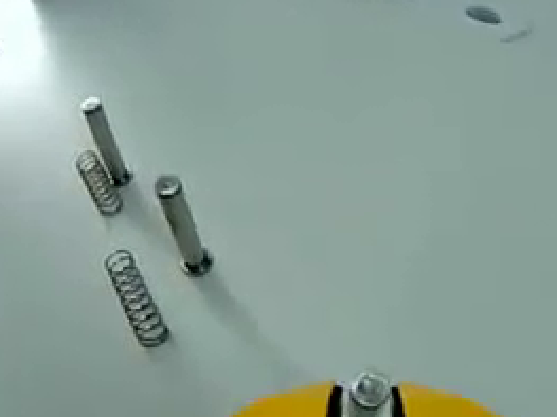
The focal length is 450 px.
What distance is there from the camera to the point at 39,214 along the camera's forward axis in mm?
259

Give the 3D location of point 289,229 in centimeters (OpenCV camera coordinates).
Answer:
(0.5, 1.1, 23.5)

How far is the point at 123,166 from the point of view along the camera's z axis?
26.6 cm

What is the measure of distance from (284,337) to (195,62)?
25.3cm

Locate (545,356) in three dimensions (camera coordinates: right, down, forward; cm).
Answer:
(11.8, 7.1, 17.0)

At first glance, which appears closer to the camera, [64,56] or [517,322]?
[517,322]

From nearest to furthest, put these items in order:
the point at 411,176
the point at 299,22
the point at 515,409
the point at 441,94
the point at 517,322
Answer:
the point at 515,409, the point at 517,322, the point at 411,176, the point at 441,94, the point at 299,22

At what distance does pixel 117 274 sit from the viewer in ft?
0.725

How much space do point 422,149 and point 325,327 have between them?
13.4 cm

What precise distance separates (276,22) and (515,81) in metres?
0.227

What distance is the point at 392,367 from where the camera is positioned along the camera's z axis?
0.180m

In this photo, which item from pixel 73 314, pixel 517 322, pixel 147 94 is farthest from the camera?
pixel 147 94

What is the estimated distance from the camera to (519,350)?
0.175 metres

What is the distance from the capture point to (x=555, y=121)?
0.277m

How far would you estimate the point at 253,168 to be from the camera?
26.8 centimetres

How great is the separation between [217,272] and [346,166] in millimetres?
100

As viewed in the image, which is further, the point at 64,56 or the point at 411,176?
the point at 64,56

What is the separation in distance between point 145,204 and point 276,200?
78 mm

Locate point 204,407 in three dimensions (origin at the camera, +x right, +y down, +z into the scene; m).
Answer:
(-0.034, 0.084, 0.176)

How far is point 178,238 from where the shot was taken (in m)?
0.202

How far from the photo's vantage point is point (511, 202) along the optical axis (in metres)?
0.232

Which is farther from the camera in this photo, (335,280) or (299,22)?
(299,22)

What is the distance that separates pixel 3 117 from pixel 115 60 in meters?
0.118
